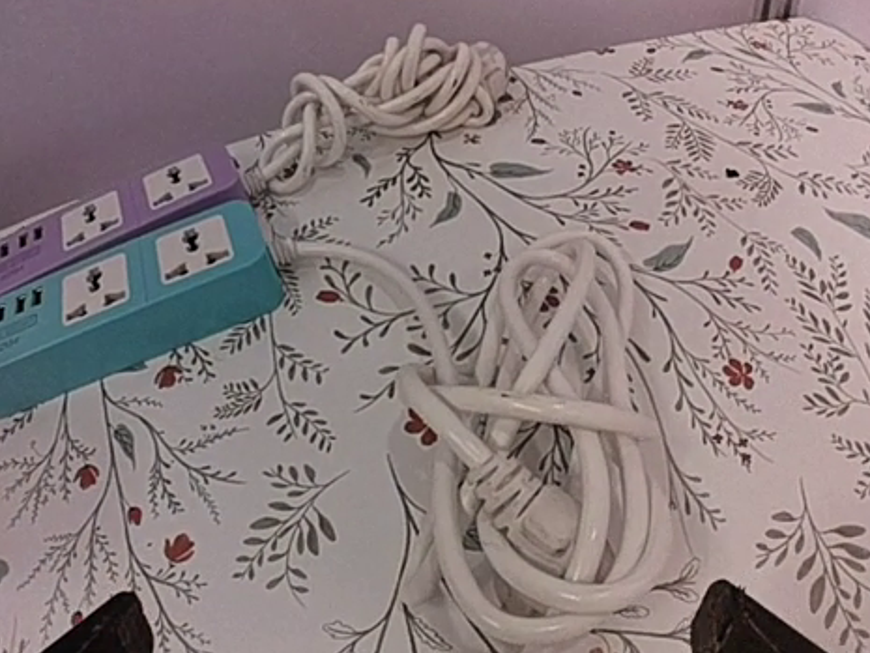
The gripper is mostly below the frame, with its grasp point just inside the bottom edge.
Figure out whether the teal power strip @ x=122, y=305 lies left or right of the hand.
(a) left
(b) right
a
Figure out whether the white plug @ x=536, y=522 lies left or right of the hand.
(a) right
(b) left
a
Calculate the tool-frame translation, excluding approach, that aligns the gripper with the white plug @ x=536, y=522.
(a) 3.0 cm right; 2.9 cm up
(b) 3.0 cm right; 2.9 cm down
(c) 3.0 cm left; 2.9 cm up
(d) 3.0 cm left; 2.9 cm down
b
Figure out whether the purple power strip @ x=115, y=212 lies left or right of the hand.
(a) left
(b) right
a
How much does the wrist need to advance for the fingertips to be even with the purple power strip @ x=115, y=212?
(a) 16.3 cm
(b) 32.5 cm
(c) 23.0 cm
c
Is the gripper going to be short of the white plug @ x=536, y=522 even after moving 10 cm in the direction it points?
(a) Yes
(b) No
b
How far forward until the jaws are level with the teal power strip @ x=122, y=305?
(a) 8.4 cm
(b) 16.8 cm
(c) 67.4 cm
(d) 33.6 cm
b
